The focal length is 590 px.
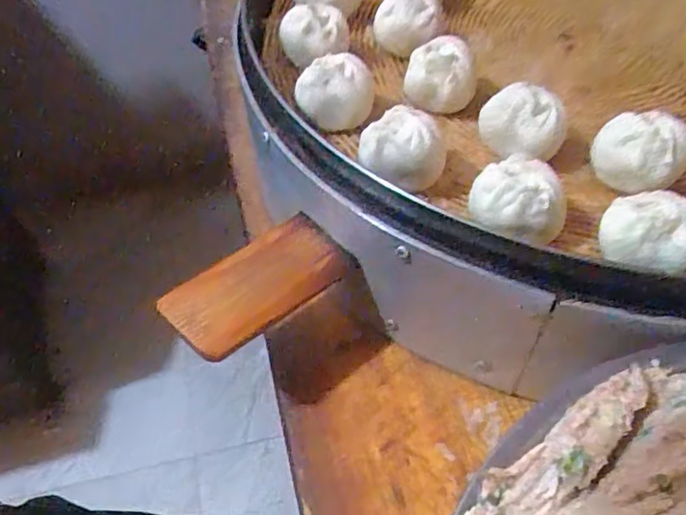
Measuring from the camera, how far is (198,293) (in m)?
0.275

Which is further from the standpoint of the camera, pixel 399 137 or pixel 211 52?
pixel 211 52

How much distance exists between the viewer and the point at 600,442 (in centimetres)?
19.0

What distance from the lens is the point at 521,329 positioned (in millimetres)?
257

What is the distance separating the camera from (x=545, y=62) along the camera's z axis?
369 mm

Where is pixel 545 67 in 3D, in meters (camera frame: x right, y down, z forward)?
(0.126, -0.118, 0.367)

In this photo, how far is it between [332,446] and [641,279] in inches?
6.28

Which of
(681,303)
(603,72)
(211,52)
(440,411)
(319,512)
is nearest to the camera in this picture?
(681,303)

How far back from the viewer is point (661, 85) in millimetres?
348

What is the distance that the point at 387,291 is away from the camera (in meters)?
0.292

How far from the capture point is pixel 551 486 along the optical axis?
0.192m

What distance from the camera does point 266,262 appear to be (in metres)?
0.285

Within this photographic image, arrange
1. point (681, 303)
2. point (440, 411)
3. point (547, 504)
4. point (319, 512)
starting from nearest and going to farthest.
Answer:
1. point (547, 504)
2. point (681, 303)
3. point (319, 512)
4. point (440, 411)

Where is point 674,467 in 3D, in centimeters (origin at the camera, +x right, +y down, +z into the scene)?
(9.8, 6.2, 17.5)

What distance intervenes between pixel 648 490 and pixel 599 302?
0.249 ft

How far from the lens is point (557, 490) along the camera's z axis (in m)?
0.192

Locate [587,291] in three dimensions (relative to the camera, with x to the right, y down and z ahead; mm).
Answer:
(95, 13, 230)

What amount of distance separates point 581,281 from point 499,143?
100 mm

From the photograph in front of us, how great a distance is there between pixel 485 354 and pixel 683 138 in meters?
0.135

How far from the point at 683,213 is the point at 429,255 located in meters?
0.104

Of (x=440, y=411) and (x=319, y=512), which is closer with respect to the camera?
(x=319, y=512)

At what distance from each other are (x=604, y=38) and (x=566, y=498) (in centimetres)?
29.4
